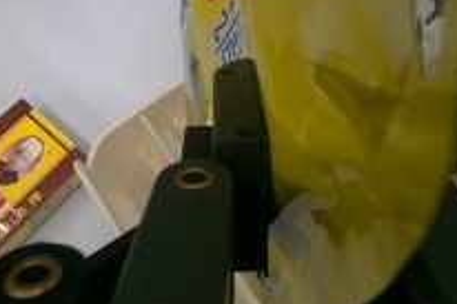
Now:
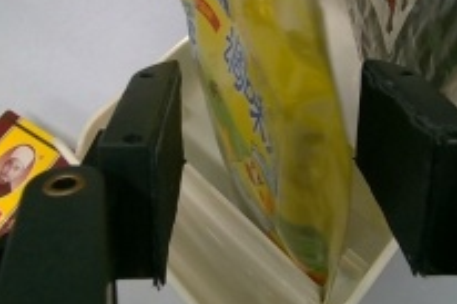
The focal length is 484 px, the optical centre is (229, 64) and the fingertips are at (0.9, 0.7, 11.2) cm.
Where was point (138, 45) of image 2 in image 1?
[152, 48]
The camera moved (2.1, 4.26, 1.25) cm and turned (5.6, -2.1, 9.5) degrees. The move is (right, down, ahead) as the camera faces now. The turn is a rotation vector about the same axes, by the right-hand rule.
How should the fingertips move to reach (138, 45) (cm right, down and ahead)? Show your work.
In image 1: (152, 48)
Lens distortion: small
With the camera's turn undone = (152, 48) rotated by (-5.6, 2.1, -9.5) degrees = (172, 107)
Shift in y = 107 - 45 = 62 px
Pixels from centre = 107 - 64 = 43 px
Depth = (focal length * move down - pixels from centre * move ahead) / shift = (484 * 4.26 - 43 * 1.25) / 62 = (2061.84 - 53.75) / 62 = 2008.09 / 62 = 32.4 cm
Right of the camera = (x - centre x) * depth / focal length = (138 - 229) * 32.4 / 484 = -6.1 cm
Down from the camera = (y - centre y) * depth / focal length = (45 - 64) * 32.4 / 484 = -1.3 cm
From the fingertips = (right, down, depth) - fingertips = (-6.1, -1.3, 32.4) - (0.9, 0.7, 11.2) = (-7.0, -2.0, 21.2) cm
Would closing now pinch that exact spot? no
